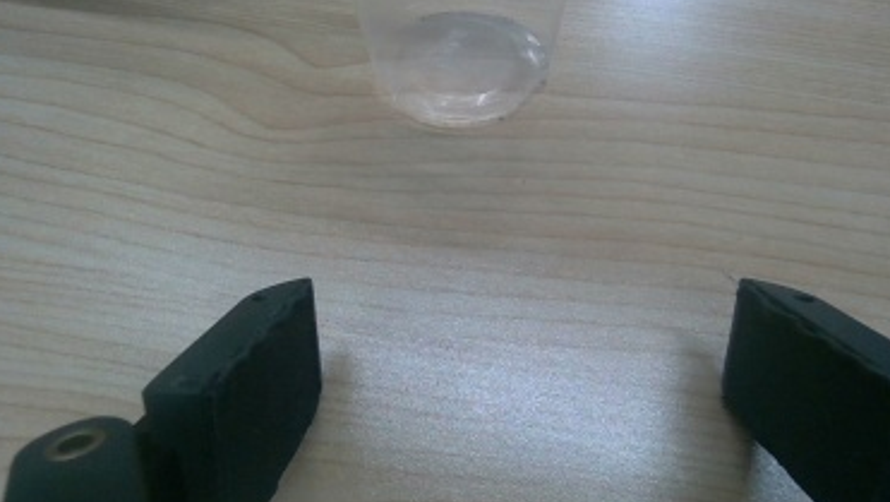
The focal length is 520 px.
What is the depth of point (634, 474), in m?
0.097
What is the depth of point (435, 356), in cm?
10.8
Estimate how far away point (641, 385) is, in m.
0.105
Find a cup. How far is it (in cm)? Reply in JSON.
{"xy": [461, 44], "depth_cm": 15.1}
